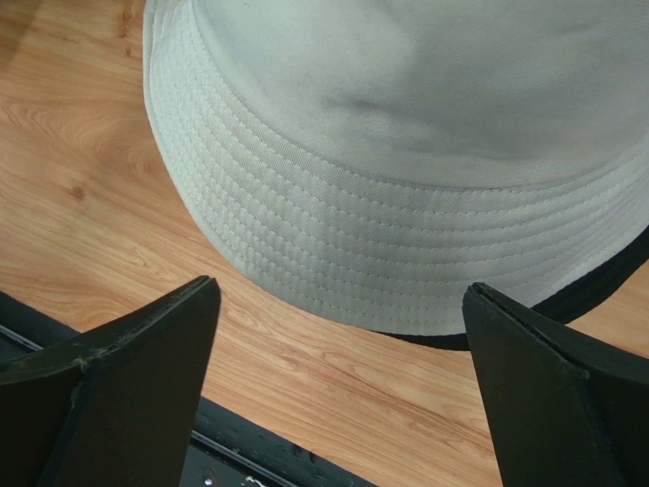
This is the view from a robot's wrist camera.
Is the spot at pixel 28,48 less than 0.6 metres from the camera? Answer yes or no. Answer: Yes.
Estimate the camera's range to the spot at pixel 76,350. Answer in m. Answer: 0.090
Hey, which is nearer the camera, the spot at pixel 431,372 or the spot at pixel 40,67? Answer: spot at pixel 431,372
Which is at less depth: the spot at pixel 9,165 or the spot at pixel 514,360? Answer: spot at pixel 514,360
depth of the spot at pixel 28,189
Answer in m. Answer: 0.434
